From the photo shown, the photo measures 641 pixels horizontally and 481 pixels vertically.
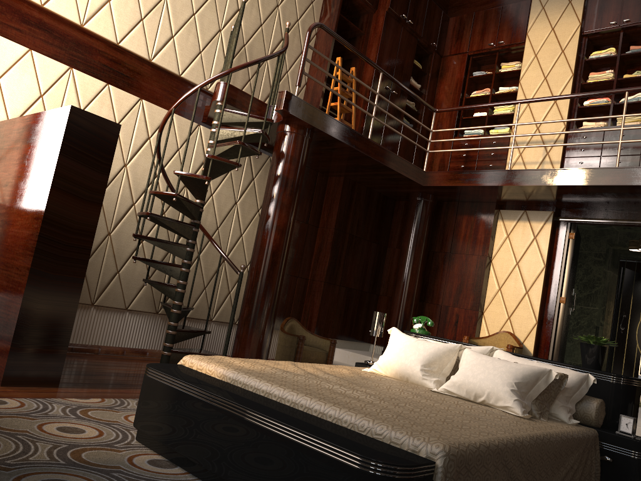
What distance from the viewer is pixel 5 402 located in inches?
103

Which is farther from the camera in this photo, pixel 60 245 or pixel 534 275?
pixel 534 275

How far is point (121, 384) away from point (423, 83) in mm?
5333

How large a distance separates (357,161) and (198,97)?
1.93 metres

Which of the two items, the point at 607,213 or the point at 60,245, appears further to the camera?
the point at 607,213

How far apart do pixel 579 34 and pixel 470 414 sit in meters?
5.18

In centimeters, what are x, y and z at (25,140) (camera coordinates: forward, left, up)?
(343, 182, 62)

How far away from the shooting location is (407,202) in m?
6.94

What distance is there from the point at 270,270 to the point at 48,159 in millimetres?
2012

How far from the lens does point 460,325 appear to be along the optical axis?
6.13 metres

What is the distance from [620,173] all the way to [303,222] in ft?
10.3

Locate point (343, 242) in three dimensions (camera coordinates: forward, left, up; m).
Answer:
(6.36, -0.26, -0.03)

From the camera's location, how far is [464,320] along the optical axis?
6.11 metres

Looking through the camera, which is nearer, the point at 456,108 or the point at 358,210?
the point at 456,108

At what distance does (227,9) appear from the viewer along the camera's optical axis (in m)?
5.27

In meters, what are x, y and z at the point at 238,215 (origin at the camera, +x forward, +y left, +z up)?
(5.55, 0.82, 0.25)

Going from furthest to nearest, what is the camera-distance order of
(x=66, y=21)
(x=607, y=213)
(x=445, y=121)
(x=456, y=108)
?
(x=445, y=121), (x=456, y=108), (x=607, y=213), (x=66, y=21)

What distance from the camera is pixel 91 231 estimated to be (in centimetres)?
321

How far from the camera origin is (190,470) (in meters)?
2.13

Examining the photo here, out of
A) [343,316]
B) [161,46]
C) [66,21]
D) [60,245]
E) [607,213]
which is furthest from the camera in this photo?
[343,316]

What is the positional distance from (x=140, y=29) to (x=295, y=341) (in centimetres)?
302

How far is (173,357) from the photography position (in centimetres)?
440

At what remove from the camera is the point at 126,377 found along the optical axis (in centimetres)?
378
